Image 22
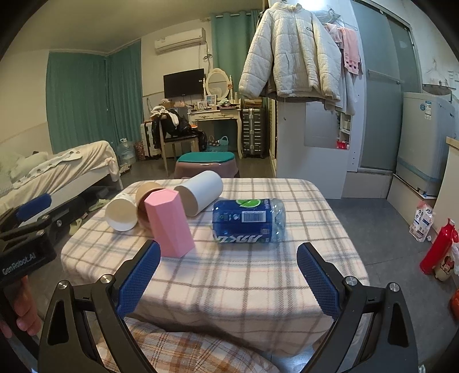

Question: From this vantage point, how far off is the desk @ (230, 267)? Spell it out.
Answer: two hundred forty-one millimetres

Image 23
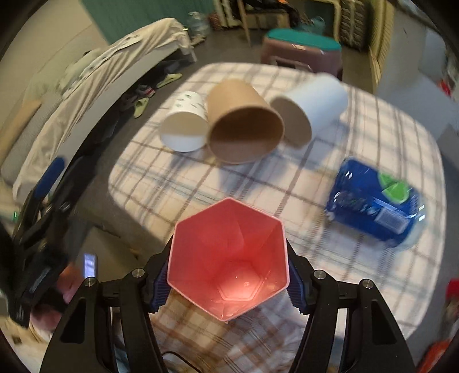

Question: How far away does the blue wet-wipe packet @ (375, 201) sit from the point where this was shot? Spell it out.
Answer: one hundred twelve millimetres

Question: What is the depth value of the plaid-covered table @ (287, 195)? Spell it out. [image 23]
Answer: one hundred ninety-eight millimetres

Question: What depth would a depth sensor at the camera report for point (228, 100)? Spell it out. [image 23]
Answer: one hundred sixty-seven millimetres

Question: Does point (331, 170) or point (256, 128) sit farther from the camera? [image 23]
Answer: point (256, 128)

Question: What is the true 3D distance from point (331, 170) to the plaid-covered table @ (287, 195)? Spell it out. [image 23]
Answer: sixty-nine millimetres

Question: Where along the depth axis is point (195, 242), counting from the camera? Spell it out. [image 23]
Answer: one hundred eight millimetres

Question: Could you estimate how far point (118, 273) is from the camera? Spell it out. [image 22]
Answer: sixty-nine millimetres

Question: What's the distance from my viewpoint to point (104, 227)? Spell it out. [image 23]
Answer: five hundred eighty-six millimetres

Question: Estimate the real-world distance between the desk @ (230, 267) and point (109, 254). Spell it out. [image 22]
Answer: two hundred twenty-three millimetres

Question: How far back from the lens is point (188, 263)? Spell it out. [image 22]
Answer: two hundred fifty millimetres

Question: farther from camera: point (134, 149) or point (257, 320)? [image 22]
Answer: point (134, 149)

